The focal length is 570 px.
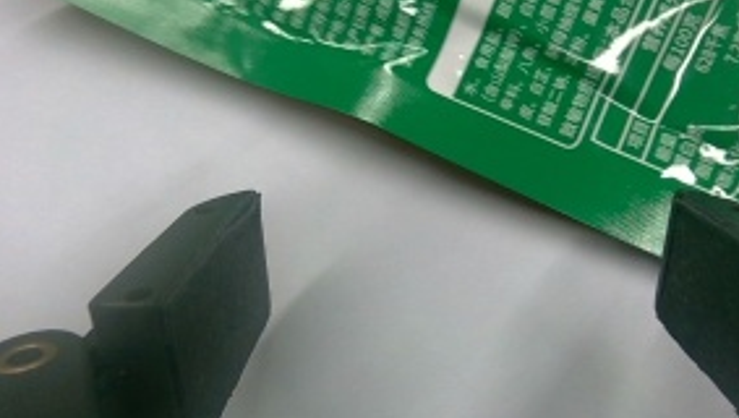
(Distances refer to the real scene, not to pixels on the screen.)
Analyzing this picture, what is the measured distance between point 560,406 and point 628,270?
0.04 m

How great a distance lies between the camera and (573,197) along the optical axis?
0.12 m

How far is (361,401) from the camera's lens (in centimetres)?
10.2

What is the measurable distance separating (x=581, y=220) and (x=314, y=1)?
0.258 ft

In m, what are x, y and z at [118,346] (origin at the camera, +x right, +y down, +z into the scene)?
(-0.029, 0.016, 0.068)

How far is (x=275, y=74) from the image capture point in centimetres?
13.1

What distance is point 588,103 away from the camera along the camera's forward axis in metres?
0.12

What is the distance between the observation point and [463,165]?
0.12 meters

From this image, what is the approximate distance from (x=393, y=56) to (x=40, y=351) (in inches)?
3.62

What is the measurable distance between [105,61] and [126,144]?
27mm

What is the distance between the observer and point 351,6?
0.439ft

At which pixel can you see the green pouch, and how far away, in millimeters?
(654, 45), 125 millimeters

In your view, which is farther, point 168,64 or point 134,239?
point 168,64

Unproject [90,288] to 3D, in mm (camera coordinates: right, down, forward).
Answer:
(-53, 15, 112)

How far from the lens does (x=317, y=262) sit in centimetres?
11.8

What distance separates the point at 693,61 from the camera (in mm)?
123

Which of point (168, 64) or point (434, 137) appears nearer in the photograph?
point (434, 137)
